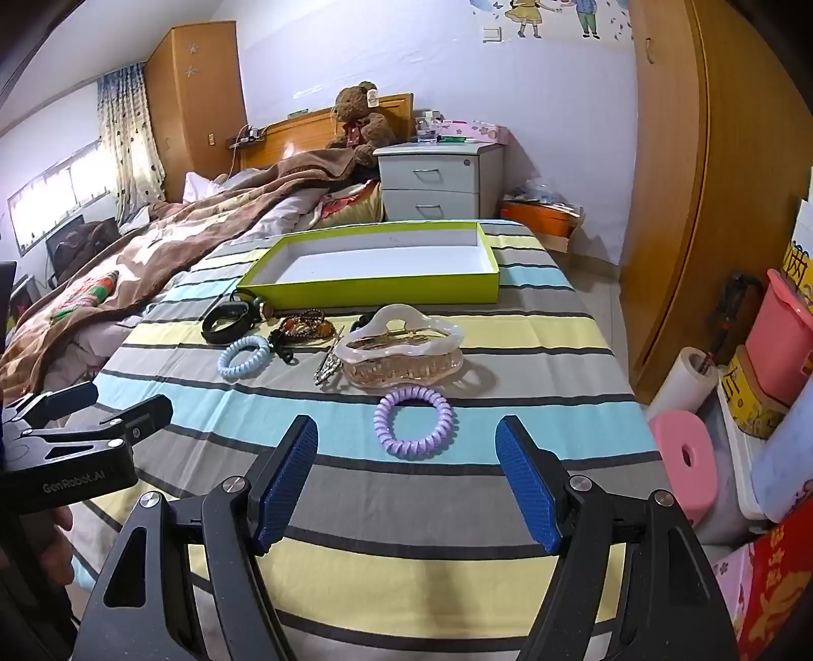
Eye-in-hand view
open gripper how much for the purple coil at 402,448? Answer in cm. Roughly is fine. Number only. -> 5
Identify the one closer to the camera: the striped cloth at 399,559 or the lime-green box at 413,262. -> striped cloth
